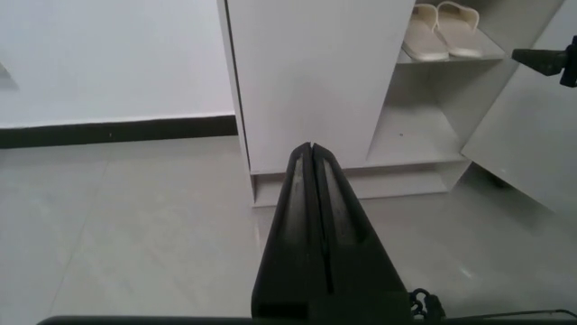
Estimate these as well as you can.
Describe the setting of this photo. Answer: It's an indoor space with a shiny, light grey floor, a white wall with a dark baseboard, and a white cabinet.
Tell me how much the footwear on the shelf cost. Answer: I can't tell from the photo what the footwear cost.
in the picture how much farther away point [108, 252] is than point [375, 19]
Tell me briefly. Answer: Point [108, 252] sits deeper in the scene than point [375, 19], by 8.6 inches.
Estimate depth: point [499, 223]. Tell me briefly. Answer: Point [499, 223] sits 24.1 inches from the camera.
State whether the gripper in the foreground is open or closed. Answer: The gripper looks closed, with its two dark fingers together.
